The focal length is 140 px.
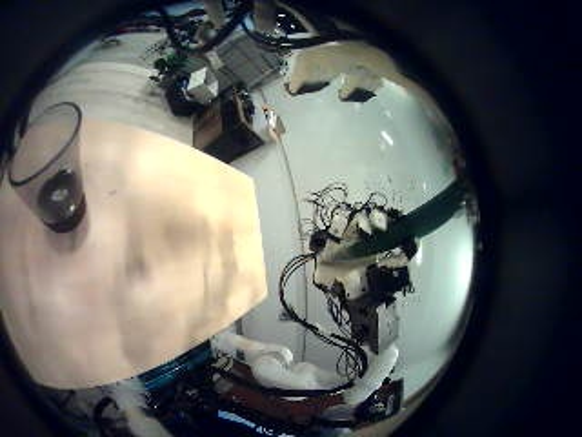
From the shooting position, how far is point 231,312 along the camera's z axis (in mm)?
554

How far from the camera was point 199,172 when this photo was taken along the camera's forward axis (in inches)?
19.62

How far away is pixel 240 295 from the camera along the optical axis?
61.8cm

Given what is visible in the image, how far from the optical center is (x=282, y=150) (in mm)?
1132

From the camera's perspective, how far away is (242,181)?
2.430 ft

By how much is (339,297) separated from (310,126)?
1.516 metres

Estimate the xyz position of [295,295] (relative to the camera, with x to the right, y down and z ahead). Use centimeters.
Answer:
(53.3, 48.9, 112.8)

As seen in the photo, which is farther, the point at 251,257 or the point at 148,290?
the point at 251,257

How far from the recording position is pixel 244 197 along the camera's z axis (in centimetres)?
73.5

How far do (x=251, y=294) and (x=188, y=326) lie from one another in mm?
385

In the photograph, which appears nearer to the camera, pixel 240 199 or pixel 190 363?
pixel 190 363

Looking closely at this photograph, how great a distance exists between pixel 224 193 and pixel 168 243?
354 mm

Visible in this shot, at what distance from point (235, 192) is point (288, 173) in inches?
29.81

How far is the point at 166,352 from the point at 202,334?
14.7 cm

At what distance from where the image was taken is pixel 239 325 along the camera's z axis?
1540mm

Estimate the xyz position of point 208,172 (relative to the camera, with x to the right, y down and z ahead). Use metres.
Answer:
(-0.122, -0.301, 0.538)

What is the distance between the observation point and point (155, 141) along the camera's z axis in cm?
35.0

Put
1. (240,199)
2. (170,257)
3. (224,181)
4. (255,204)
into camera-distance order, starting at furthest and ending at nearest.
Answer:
(255,204)
(240,199)
(224,181)
(170,257)

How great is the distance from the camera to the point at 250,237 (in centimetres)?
73.5

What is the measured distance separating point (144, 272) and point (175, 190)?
276 mm

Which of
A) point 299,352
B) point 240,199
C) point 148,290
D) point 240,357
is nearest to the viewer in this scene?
point 148,290

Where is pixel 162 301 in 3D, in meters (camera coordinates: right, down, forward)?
(-0.212, 0.170, 0.342)
